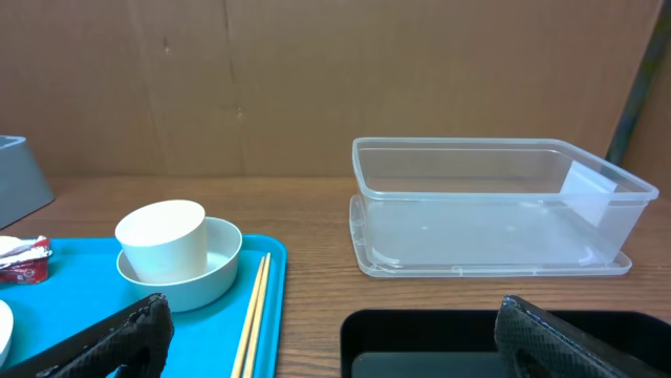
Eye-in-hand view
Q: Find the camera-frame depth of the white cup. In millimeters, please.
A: 313
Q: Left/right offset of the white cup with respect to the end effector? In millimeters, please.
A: left by 161
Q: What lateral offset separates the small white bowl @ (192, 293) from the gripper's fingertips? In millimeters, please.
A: left by 134
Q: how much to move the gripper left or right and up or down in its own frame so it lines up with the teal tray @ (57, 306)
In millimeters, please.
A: left by 279 and down by 178
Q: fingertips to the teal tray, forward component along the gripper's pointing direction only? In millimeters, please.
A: 186
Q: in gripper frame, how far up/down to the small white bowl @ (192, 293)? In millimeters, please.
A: down by 154
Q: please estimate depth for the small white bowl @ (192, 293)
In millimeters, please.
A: 322
